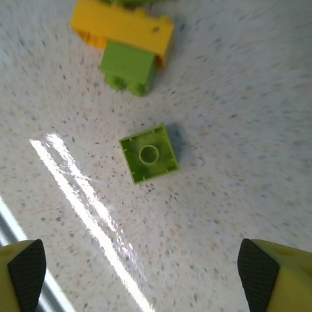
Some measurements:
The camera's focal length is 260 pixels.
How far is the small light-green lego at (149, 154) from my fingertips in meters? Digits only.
0.087
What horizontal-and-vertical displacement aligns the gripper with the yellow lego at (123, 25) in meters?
left 0.011 and up 0.076
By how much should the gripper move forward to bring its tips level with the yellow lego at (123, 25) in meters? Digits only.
0.107
